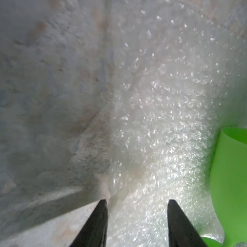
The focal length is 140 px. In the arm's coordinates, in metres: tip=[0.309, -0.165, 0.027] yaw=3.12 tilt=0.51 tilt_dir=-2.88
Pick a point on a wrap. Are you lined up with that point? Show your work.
Wrap: pixel (155, 107)
Where the gripper would land: (125, 184)
Error right in the picture ~ 0.026 m
Error up in the picture ~ 0.058 m
Picture right, in the arm's axes = (cos(yaw), sin(yaw)) = (cos(3.12), sin(3.12)) = (-1.000, 0.022)
Picture up, in the arm's axes = (-sin(yaw), cos(yaw)) = (-0.022, -1.000)
Move = error right * picture right + error up * picture up = 0.026 * (-1.000, 0.022) + 0.058 * (-0.022, -1.000) = (-0.027, -0.057) m
Goal = tip + move = (0.309, -0.165) + (-0.027, -0.057) = (0.282, -0.222) m
Length of the move = sqrt((-0.027)**2 + (-0.057)**2) = 0.063 m
Lined up (within 0.02 m)? 0.063 >= 0.02, so no
